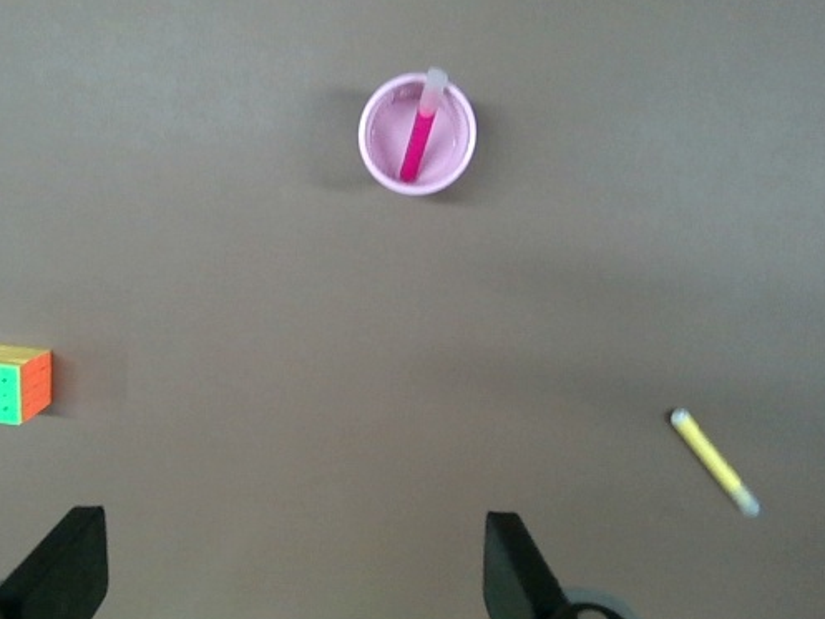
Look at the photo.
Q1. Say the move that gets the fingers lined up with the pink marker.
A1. Jog 0.084 m right and 0.202 m up.

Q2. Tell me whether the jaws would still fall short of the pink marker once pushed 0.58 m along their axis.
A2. No.

